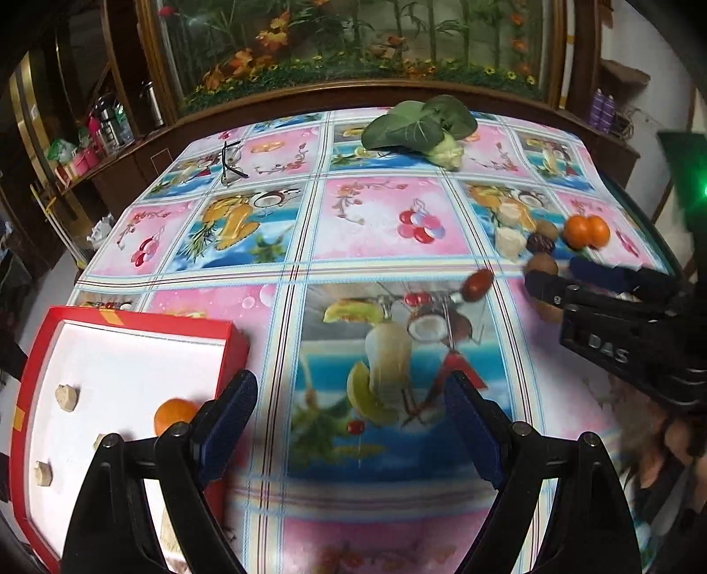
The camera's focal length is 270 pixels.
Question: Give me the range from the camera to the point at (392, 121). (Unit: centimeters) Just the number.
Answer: 26.3

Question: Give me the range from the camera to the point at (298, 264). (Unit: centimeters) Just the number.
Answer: 19.2

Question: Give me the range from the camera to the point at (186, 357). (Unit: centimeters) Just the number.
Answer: 14.6

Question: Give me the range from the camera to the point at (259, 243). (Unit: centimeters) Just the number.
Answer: 21.0

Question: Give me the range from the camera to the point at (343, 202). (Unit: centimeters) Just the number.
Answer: 23.5

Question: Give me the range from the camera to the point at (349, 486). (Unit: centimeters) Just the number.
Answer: 10.6

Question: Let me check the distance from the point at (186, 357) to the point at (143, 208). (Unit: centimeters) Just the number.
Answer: 26.9

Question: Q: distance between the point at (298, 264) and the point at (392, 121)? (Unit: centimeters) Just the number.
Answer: 21.1

